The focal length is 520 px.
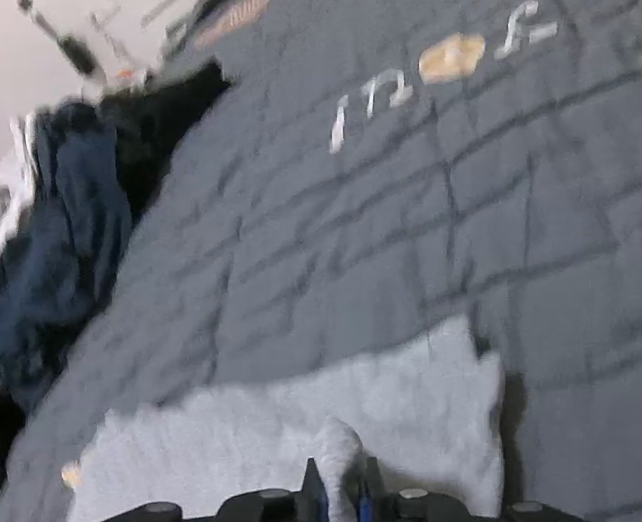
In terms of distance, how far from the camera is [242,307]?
32.3 centimetres

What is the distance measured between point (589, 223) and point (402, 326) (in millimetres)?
97

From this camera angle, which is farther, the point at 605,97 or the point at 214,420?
the point at 605,97

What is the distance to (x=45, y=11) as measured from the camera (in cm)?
161.8

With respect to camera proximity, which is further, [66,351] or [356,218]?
[66,351]

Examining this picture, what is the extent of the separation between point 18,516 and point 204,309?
0.248m

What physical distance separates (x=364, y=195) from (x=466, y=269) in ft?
0.351

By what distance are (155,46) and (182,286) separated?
1.612 meters

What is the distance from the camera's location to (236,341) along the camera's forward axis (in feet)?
1.000

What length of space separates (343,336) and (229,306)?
0.345 ft

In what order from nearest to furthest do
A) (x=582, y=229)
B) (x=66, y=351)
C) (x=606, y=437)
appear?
1. (x=606, y=437)
2. (x=582, y=229)
3. (x=66, y=351)

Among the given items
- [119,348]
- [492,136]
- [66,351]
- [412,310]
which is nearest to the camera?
[412,310]

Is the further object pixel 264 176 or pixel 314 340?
pixel 264 176

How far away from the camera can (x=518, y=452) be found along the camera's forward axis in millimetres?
158

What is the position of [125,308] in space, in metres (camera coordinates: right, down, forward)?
(-0.170, 0.037, 0.430)

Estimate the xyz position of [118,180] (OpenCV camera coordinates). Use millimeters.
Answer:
(-219, -93, 534)

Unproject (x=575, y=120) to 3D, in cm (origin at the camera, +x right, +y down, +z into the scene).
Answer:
(13.6, -8.1, 25.4)

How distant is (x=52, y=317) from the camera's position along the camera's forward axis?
458 mm

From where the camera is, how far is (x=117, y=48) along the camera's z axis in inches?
68.87

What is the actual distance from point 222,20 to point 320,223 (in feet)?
3.720

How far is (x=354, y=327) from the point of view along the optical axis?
253mm

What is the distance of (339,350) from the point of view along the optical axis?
0.248 metres

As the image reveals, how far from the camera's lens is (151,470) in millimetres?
214
